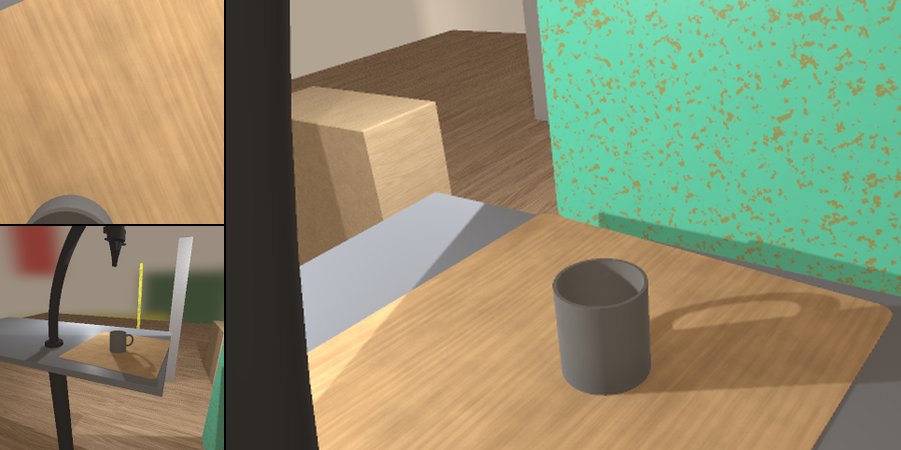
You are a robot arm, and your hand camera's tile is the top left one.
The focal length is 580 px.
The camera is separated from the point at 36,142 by four hundred ninety-five millimetres.
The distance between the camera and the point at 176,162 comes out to four hundred ninety-eight millimetres.
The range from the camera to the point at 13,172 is four hundred ninety-four millimetres.
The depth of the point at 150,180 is four hundred ninety-seven millimetres.
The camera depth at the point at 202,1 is five hundred five millimetres.
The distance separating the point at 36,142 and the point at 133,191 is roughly ninety-three millimetres.
